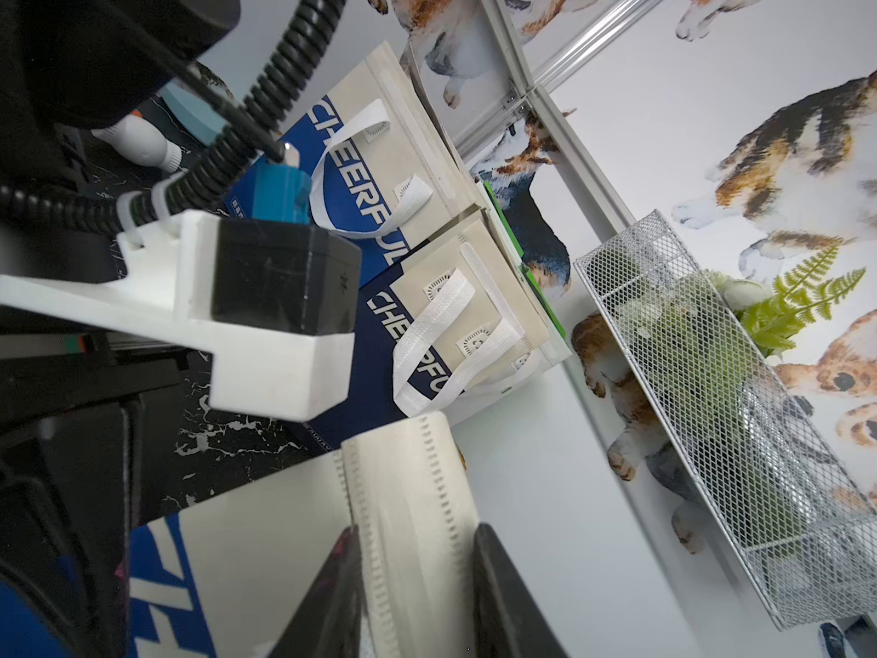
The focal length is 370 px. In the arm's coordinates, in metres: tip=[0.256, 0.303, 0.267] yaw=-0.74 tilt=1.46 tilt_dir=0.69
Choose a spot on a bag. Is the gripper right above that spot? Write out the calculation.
Bag: pixel (392, 188)
Where the gripper would land: (421, 543)
Offset right in the image ≈ -0.001 m
Offset up in the image ≈ 0.358 m
Image right, in the arm's axes = (cos(yaw), sin(yaw)) = (cos(-0.74), sin(-0.74)) = (0.738, -0.674)
Image up, in the arm's axes = (-sin(yaw), cos(yaw)) = (0.674, 0.738)
Move = offset right * image right + offset up * image up = -0.001 * (0.738, -0.674) + 0.358 * (0.674, 0.738) = (0.241, 0.265) m
Goal = tip + move = (0.256, 0.303) + (0.241, 0.265) = (0.497, 0.568) m
Length of the move = sqrt(0.241^2 + 0.265^2) = 0.358 m
Lined up (within 0.02 m)? 0.358 >= 0.02, so no
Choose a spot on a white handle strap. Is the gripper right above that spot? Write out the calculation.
White handle strap: pixel (370, 119)
Where the gripper would land: (421, 543)
Offset right in the image ≈ -0.060 m
Offset up in the image ≈ 0.387 m
Image right, in the arm's axes = (cos(yaw), sin(yaw)) = (cos(-0.74), sin(-0.74)) = (0.738, -0.674)
Image up, in the arm's axes = (-sin(yaw), cos(yaw)) = (0.674, 0.738)
Move = offset right * image right + offset up * image up = -0.060 * (0.738, -0.674) + 0.387 * (0.674, 0.738) = (0.217, 0.326) m
Goal = tip + move = (0.256, 0.303) + (0.217, 0.326) = (0.473, 0.629) m
Length of the move = sqrt(0.217^2 + 0.326^2) = 0.392 m
Lined up (within 0.02 m)? 0.392 >= 0.02, so no
